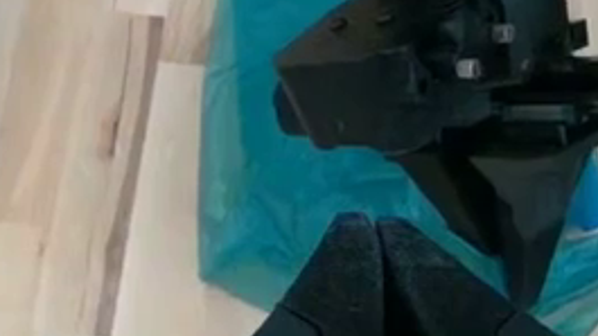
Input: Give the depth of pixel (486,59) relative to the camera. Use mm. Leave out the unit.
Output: 217
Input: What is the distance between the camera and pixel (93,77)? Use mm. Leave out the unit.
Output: 445
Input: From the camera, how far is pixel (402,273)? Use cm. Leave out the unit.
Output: 8.6
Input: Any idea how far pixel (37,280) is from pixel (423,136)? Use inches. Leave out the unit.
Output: 10.4
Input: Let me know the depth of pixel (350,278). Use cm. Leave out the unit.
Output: 8.3
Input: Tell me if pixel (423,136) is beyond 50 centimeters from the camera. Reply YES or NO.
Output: NO
